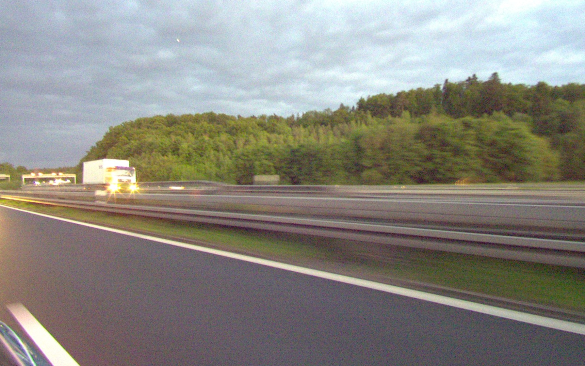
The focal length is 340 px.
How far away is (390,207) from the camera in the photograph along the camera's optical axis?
6109 millimetres

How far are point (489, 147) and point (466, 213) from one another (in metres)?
84.4

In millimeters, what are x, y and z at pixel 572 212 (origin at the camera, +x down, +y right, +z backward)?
(357, 3512, -4242)

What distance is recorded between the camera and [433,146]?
71.2 m

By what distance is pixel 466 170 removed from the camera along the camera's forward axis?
70946 millimetres

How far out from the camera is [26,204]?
26785 millimetres

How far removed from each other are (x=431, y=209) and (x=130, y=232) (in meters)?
9.69

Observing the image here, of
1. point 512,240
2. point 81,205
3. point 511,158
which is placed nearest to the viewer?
point 512,240

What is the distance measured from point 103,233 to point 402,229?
383 inches

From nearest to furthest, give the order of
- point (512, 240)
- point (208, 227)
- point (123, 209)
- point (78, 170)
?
point (512, 240) < point (208, 227) < point (123, 209) < point (78, 170)

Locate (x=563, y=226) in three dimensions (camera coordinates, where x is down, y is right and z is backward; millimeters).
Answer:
(604, 3879, -4855)

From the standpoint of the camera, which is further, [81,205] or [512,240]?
[81,205]

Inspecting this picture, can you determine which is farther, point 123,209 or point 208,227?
point 123,209

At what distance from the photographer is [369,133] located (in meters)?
76.1

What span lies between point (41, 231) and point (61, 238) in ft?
8.17

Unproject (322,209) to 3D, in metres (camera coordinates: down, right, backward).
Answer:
(0.55, 0.63, -7.16)

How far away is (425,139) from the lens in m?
72.2

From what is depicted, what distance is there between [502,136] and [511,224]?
78.0 m

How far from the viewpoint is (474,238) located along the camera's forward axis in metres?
4.85

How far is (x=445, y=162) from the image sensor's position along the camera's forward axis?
7017cm

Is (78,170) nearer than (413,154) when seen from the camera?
Yes

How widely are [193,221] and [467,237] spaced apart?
23.6 feet

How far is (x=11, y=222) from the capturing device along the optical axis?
15.4 meters
